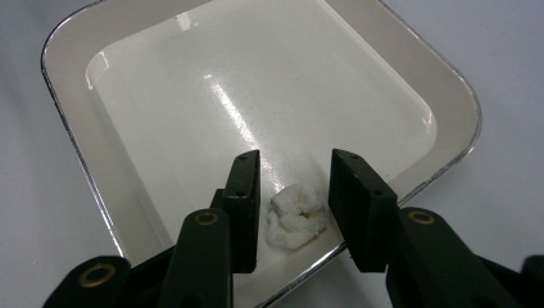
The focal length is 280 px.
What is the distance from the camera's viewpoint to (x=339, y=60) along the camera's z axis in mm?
143

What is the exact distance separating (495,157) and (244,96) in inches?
4.72

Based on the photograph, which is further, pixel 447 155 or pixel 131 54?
pixel 131 54

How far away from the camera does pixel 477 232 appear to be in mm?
114

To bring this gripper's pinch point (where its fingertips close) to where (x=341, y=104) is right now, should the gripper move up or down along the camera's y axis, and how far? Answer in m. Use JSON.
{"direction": "up", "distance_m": 0.030}

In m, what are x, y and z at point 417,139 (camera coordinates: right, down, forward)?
(0.066, -0.007, 0.126)

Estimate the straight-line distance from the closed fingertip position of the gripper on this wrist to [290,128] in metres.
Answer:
0.023

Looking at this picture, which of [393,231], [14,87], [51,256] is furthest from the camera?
[14,87]

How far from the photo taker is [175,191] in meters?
0.114

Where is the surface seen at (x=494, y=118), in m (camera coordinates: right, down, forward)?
(0.109, -0.017, 0.135)

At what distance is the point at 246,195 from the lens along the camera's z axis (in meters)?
0.071

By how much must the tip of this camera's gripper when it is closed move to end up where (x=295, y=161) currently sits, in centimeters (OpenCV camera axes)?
(0.2, -0.3, 0.8)

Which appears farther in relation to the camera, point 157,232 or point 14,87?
point 14,87

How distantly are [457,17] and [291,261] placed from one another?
0.547 feet

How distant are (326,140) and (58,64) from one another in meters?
0.123

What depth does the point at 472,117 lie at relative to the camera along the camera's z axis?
0.372 feet

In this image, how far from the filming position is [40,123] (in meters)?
0.127

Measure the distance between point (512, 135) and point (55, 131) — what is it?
0.213 meters

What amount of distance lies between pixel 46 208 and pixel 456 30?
221 millimetres

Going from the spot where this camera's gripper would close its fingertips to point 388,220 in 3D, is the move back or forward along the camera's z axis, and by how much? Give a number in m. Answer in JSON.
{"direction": "back", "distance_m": 0.046}

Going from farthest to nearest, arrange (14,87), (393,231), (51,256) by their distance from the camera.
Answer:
(14,87)
(51,256)
(393,231)

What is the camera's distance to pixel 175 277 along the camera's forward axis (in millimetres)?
50

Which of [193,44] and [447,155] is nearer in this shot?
[447,155]

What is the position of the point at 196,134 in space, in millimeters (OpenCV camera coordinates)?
(-33, -9, 125)

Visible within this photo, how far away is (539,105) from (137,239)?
7.73 inches

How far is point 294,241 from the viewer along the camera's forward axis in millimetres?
102

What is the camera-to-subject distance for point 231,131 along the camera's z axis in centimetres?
12.5
